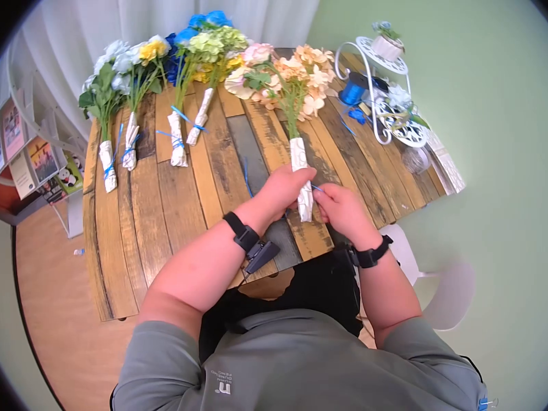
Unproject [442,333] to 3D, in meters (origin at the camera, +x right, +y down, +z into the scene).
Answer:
(0.496, 0.377, 0.385)

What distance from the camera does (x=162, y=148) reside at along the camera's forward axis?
46.9 cm

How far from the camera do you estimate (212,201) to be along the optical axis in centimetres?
44.2

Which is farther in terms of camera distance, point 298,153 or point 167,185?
point 167,185

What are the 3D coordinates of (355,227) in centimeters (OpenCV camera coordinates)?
(14.2, 3.9, 35.0)

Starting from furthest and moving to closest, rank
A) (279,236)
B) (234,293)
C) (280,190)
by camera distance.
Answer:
(234,293)
(279,236)
(280,190)

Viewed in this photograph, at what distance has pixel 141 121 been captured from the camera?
0.49 meters

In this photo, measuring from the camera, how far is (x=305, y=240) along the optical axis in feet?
1.46

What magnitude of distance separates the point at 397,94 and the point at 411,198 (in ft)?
1.13

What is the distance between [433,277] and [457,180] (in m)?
0.43

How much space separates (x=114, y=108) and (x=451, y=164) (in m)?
1.18

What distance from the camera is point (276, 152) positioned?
511 millimetres

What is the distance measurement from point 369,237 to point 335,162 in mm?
254

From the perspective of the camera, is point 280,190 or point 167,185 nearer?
point 280,190

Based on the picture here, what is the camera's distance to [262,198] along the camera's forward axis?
36.7 cm

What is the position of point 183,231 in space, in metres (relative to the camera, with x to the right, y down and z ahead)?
(-0.189, 0.052, 0.410)

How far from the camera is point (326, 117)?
0.58 m

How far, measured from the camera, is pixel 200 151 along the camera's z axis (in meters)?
0.48

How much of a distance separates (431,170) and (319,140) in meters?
0.44

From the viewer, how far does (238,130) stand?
52.0 centimetres

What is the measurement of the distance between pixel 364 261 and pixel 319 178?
234 millimetres

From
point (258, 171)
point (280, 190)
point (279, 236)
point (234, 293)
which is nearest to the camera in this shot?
point (280, 190)
